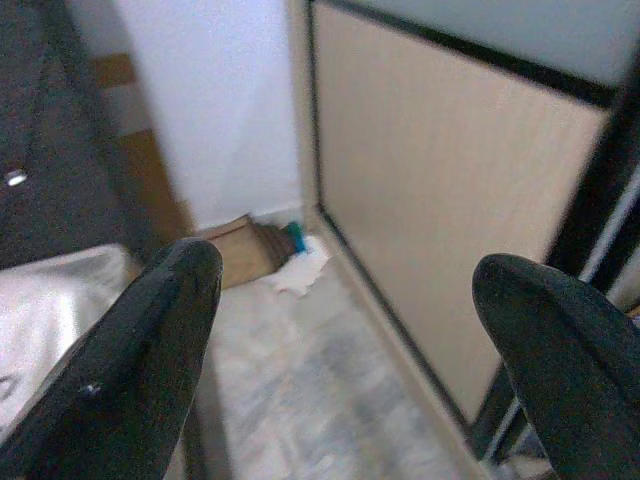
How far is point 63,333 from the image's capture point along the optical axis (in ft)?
1.611

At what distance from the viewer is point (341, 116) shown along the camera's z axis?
943 mm

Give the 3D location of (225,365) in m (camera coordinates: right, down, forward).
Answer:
(-0.234, 0.301, 0.968)

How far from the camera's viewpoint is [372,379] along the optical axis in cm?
93.7

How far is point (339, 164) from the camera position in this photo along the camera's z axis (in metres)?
1.036

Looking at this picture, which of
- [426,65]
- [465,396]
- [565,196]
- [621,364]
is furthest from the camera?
[465,396]

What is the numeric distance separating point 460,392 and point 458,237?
12.50 inches

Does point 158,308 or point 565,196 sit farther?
point 565,196

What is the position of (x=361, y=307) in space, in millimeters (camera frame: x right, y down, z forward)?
(102, 184, 1095)

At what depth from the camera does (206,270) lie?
0.293ft

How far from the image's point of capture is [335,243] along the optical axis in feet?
3.852

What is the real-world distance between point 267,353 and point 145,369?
0.973 meters

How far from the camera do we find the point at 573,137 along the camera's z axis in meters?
0.408

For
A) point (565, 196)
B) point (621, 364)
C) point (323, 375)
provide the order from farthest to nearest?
point (323, 375) > point (565, 196) > point (621, 364)

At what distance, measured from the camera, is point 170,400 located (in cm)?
7.1

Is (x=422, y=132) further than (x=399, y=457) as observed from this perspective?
No

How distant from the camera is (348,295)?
113.8 cm

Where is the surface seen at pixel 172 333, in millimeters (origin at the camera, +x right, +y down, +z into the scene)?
(-26, 16, 70)

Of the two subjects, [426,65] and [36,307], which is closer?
[36,307]

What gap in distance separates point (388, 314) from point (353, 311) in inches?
5.76

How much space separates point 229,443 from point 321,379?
0.776 ft

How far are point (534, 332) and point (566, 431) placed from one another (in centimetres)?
1.8

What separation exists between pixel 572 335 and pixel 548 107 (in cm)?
44.0
